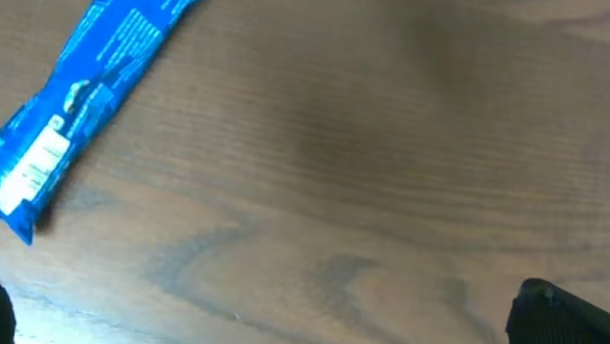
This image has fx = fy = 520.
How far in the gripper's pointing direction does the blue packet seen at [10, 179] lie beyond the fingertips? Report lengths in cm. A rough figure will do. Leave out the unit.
16
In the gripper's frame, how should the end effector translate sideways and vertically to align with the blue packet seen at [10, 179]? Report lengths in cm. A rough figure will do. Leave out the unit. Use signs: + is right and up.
(-13, -6)
